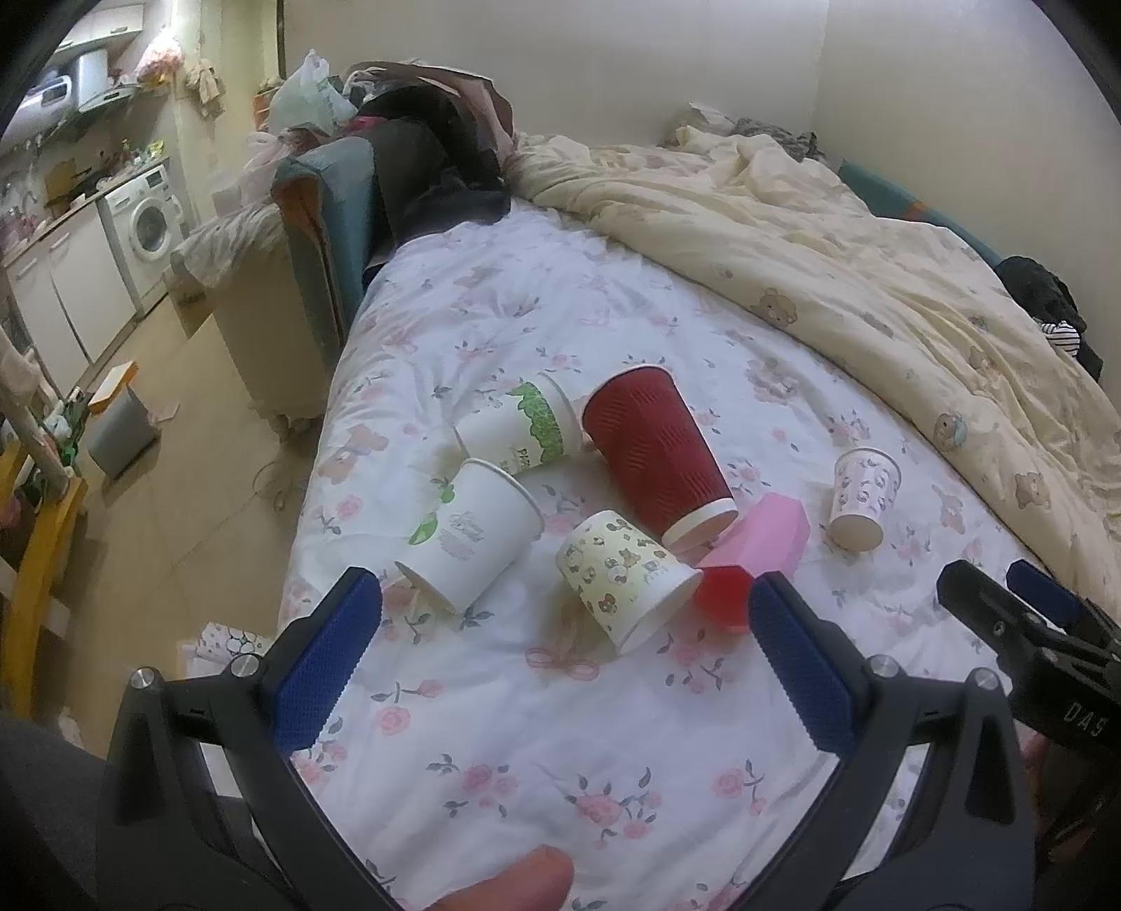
### Moving the red ribbed cup at <640, 422> toward the patterned cup at <624, 577>: up or down, as seen in the picture?
down

### What is the camera-frame offset (left/right, up/down, forward/back) of the patterned cup at <624, 577> relative to the white cup at <488, 517>? Give it in cm.
right: 7.7 cm; down: 3.0 cm; back: 2.0 cm

### For grasp planning: is the width of the patterned cup at <624, 577> less than 10 cm? Answer yes or no.
yes

